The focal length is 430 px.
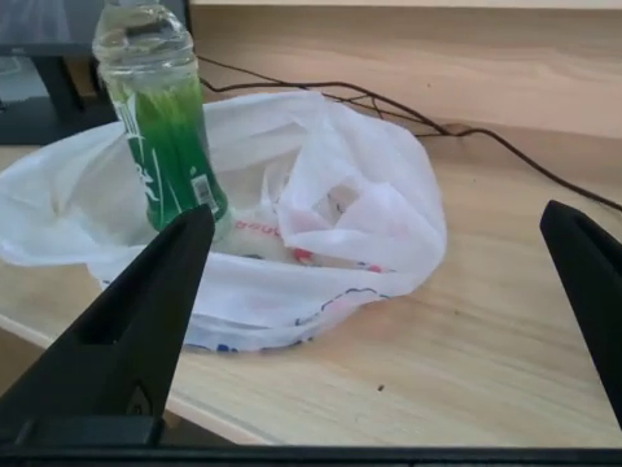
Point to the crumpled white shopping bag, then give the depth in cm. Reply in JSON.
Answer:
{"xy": [338, 221], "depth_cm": 34.6}

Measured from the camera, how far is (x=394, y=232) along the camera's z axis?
306 mm

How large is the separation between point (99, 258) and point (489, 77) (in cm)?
48.5

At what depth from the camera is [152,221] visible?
1.185ft

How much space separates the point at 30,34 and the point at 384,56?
1.558 ft

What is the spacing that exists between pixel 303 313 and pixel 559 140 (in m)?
0.415

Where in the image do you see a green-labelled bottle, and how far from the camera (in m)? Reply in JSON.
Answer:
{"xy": [163, 130], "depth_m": 0.317}

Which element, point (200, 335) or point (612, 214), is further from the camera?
point (612, 214)

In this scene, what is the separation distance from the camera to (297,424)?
0.787 feet

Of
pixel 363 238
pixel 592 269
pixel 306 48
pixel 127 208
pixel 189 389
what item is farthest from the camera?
pixel 306 48

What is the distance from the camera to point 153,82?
0.969 feet

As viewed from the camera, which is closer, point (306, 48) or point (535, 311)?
point (535, 311)

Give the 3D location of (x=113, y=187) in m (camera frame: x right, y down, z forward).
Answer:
(-0.173, -0.041, 0.389)

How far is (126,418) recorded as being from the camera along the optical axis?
0.209 feet

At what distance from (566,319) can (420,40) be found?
412mm

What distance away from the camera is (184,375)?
27.6cm

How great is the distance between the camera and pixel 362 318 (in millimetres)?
294

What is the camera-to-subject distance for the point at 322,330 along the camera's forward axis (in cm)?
27.9

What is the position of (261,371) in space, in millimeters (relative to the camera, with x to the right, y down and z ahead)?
(-31, 87, 271)
